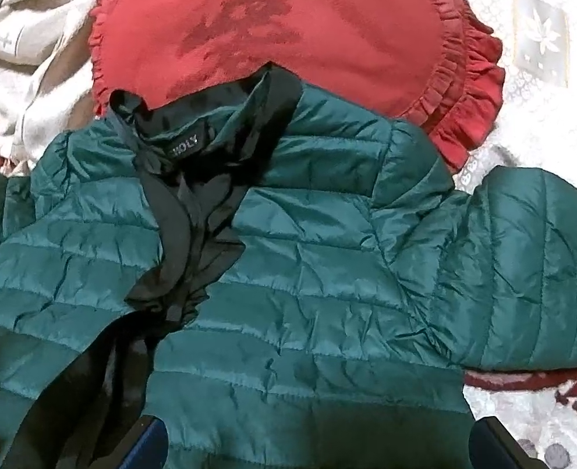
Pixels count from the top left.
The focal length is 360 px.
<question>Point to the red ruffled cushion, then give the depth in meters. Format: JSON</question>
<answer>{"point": [310, 9], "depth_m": 0.270}</answer>
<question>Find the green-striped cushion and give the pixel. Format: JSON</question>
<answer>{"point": null}</answer>
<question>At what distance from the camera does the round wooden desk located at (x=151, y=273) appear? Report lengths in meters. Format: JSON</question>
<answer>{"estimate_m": null}</answer>
